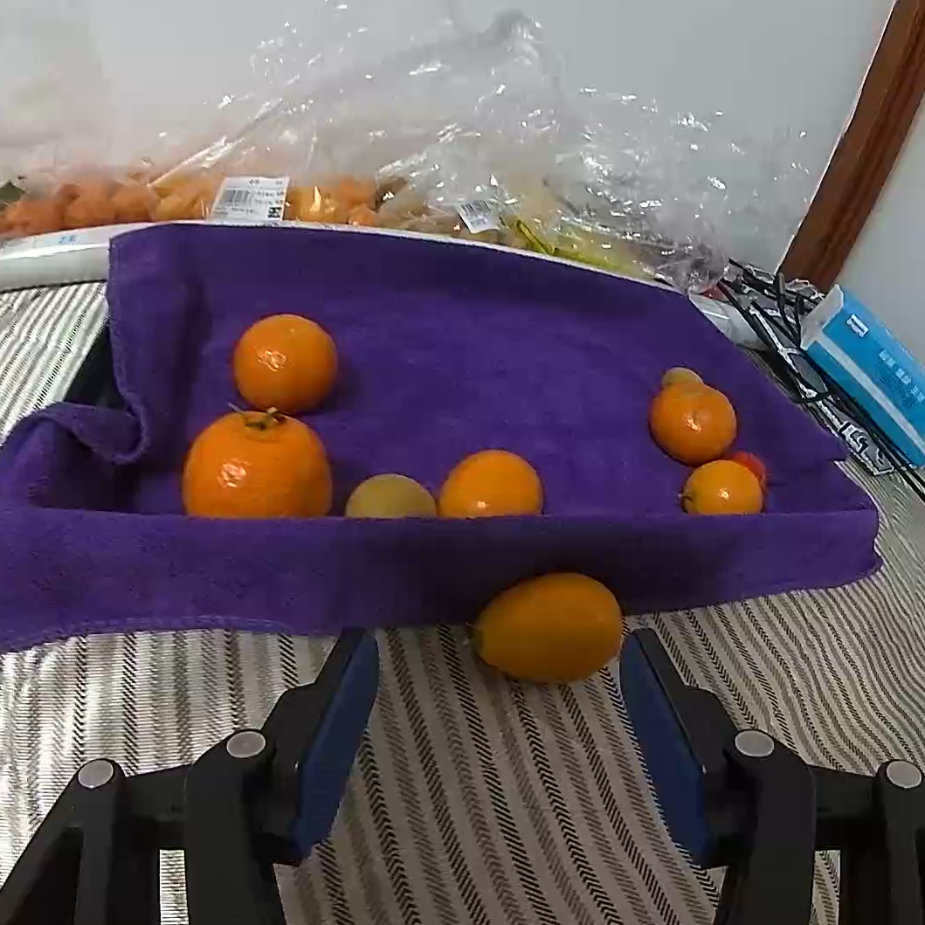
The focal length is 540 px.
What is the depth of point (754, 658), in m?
0.185
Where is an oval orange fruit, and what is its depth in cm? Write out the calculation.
Location: (546, 625)
Endpoints: (472, 628), (623, 628)
Apparent size = 623 - 472 = 151 px
Physical size: about 4.3 cm
Distance = focal length * physical size / apparent size = 540 * 4.3 / 151 = 15.4 cm
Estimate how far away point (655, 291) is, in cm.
32.9
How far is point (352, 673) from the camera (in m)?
0.098
